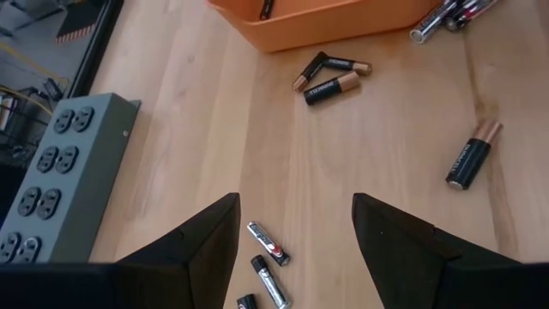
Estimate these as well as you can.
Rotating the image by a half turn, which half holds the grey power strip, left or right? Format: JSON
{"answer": "right"}
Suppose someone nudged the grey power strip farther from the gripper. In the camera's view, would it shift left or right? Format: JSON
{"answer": "left"}
